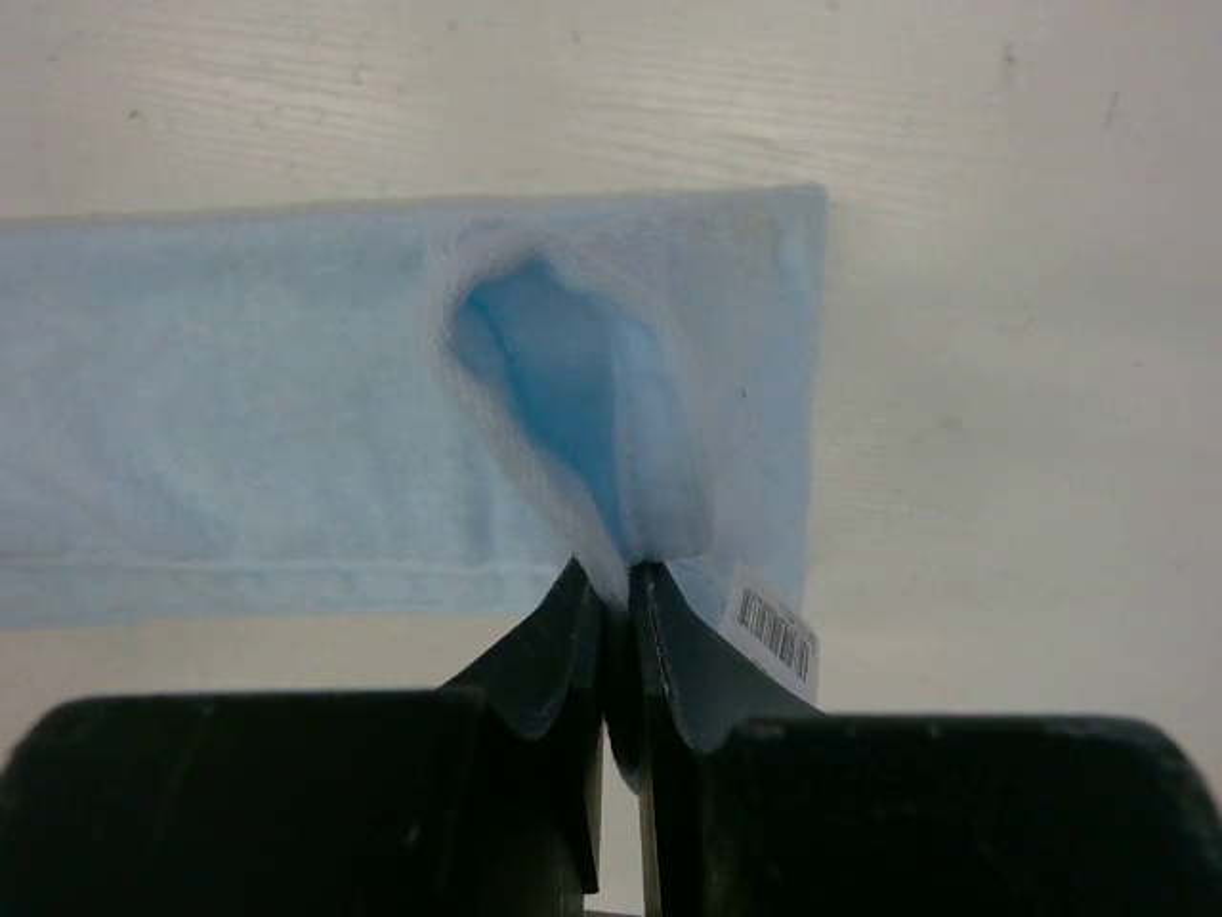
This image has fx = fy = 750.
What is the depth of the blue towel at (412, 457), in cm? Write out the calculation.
True span ≈ 17.7 cm
Edge pixels: (410, 206), (414, 609)
Apparent span = √((414 - 410)² + (609 - 206)²) = 403 px
Depth = focal length × true span / apparent span = 750 × 17.7 / 403 = 32.9 cm
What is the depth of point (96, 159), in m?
0.283
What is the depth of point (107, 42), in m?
0.269
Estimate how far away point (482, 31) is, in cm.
26.5
